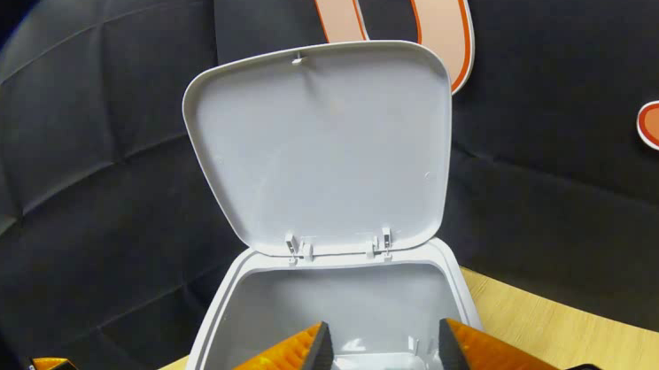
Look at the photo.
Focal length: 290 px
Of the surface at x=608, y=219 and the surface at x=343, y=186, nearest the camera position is the surface at x=343, y=186.
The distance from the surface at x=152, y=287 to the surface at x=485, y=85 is one hundred two centimetres.
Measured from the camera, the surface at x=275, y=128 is twenty centimetres away.
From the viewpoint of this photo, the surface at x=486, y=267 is fifty-four centimetres away.
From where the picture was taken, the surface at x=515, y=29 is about thirty-two centimetres away.
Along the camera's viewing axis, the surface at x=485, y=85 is forty centimetres out.
